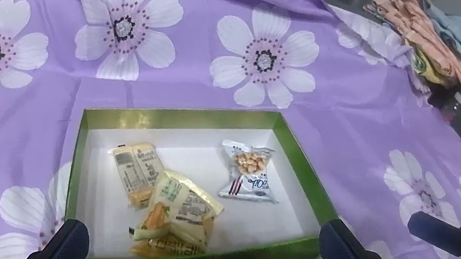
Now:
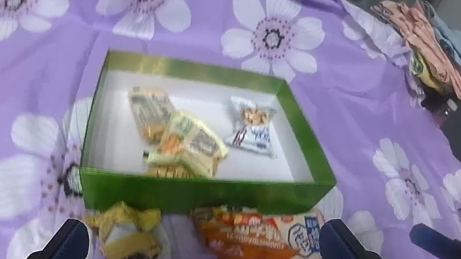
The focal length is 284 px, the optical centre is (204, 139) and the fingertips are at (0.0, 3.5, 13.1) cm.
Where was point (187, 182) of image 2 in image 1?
[179, 258]
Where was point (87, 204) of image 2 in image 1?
out of view
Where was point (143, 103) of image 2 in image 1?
[128, 162]
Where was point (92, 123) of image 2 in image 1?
[74, 195]
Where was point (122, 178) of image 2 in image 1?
out of view
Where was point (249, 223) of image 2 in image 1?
out of view
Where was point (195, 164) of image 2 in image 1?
[184, 235]
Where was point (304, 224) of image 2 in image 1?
out of view
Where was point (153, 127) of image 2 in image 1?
[139, 193]
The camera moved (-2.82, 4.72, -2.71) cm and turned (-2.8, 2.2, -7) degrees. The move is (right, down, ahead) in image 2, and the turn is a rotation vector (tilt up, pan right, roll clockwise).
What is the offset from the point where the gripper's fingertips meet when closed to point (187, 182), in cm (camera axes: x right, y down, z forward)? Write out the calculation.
Same point in image 1: (179, 258)
Lens distortion: too large to triangulate
Depth ≈ 24.7 cm
Right of the camera = (x - centre x) × depth / focal length = (187 - 204) × 24.7 / 284 = -1.5 cm
Down from the camera = (y - centre y) × depth / focal length = (182 - 139) × 24.7 / 284 = 3.7 cm
From the fingertips = (right, down, depth) - fingertips = (-1.5, 3.7, 24.7) - (0.0, 3.5, 13.1) = (-1.5, 0.2, 11.6) cm
If I closed now, would that point be between the fingertips? no
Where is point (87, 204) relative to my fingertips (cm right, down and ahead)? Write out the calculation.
Same point in image 1: out of view, so can't triangulate
Depth ≈ 25.6 cm
Right of the camera ≈ -11.5 cm
Down from the camera ≈ 6.3 cm
From the fingertips = (right, down, depth) - fingertips = (-11.5, 6.3, 25.6) - (0.0, 3.5, 13.1) = (-11.5, 2.8, 12.5) cm
If I closed now, would that point be between the fingertips? no
